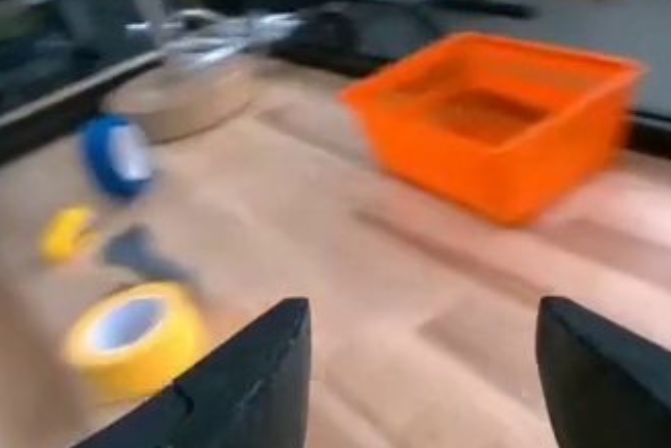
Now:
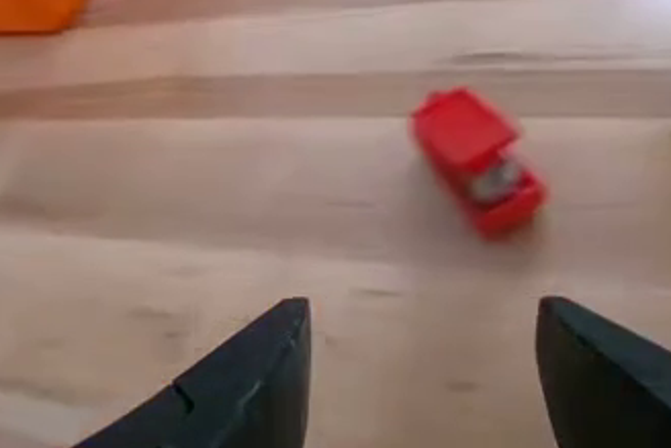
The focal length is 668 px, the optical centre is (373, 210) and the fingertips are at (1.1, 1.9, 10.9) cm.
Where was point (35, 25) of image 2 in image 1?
[494, 213]
